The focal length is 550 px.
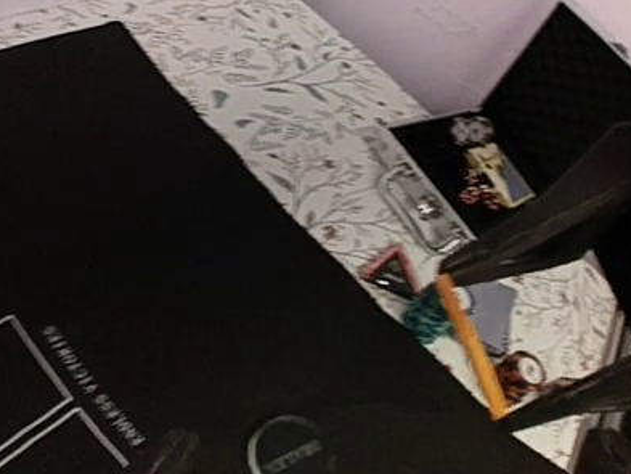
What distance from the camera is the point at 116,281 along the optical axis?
0.384 m

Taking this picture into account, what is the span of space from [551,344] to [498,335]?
0.362 feet

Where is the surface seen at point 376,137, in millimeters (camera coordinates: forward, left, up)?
(632, -71, 117)

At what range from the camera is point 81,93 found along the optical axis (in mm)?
467

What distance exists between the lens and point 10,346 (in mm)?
319

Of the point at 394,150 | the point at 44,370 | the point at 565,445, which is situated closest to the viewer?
the point at 44,370

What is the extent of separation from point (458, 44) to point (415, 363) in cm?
47.1

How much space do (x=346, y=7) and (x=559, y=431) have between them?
0.658 m

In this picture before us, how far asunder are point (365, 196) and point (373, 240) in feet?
0.179

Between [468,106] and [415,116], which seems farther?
[468,106]

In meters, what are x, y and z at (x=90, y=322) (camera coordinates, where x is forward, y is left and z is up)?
(0.357, 0.156, -0.060)

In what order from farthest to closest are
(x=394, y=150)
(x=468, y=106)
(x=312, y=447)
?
1. (x=468, y=106)
2. (x=394, y=150)
3. (x=312, y=447)

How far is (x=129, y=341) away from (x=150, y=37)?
350mm

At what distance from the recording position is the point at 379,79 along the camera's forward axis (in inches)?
28.16

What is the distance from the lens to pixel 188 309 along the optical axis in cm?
39.8

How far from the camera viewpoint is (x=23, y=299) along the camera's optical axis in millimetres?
341

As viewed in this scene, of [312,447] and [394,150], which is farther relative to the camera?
[394,150]

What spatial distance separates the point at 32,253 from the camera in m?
0.363

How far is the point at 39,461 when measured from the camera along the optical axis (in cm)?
28.8

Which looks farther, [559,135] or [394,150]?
[559,135]

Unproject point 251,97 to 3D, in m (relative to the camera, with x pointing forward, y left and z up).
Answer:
(0.572, 0.071, 0.148)

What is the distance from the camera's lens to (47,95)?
0.447 metres

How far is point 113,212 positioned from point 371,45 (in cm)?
52.9
